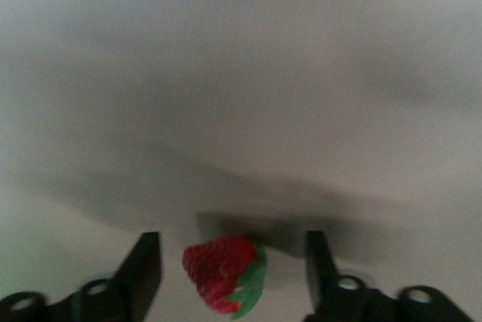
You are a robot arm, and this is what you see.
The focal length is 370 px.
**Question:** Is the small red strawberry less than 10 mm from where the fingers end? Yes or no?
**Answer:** no

